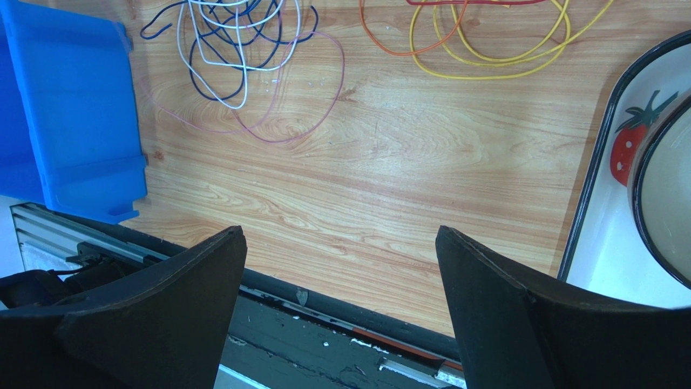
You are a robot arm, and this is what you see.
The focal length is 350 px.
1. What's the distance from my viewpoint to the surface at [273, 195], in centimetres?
36.3
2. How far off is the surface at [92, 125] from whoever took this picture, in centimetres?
37.6
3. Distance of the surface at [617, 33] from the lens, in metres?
0.214
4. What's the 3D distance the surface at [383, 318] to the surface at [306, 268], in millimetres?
95
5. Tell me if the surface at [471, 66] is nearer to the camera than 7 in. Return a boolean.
false
